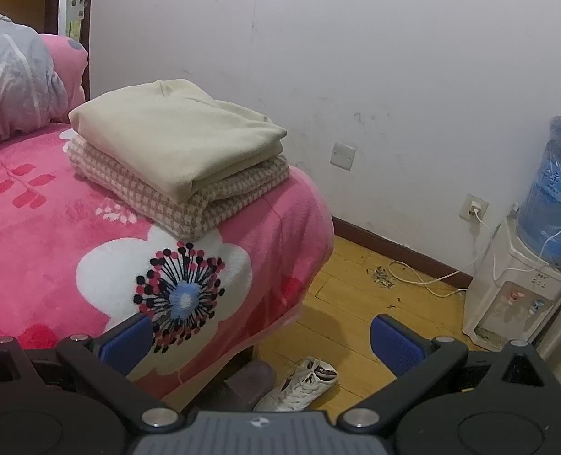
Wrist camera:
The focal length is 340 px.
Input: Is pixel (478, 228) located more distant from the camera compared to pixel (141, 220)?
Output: yes
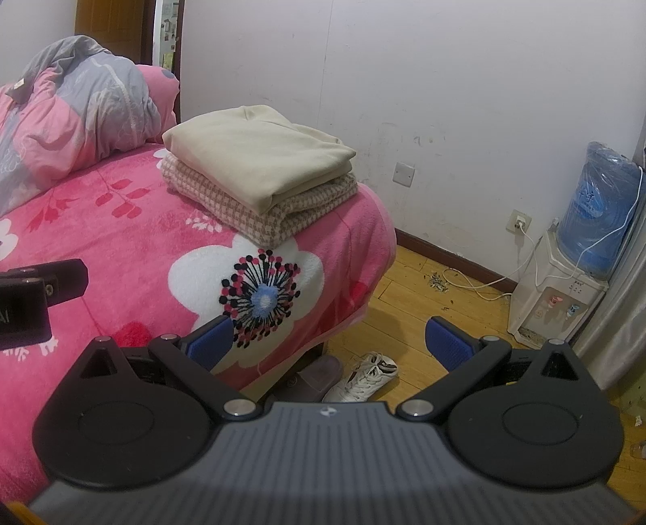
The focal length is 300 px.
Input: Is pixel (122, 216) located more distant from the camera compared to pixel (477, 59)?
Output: no
